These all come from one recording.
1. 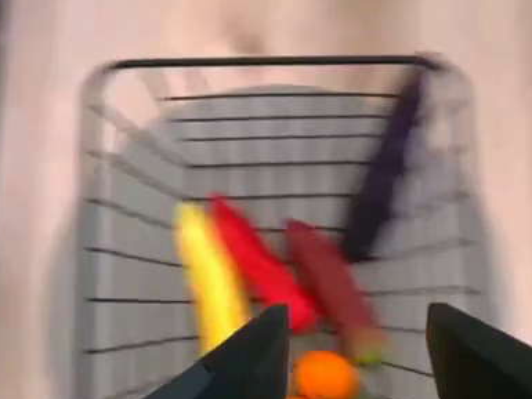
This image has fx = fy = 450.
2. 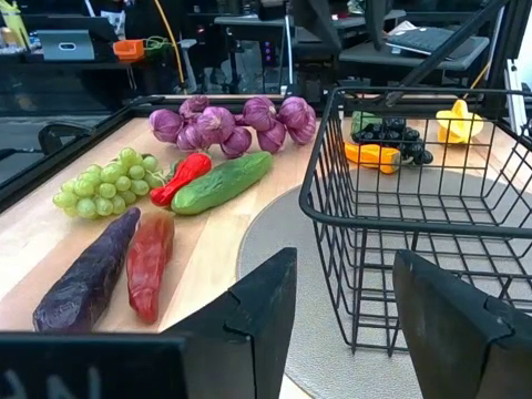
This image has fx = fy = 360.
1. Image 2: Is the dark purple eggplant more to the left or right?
Left.
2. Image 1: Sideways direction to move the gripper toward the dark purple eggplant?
Right.
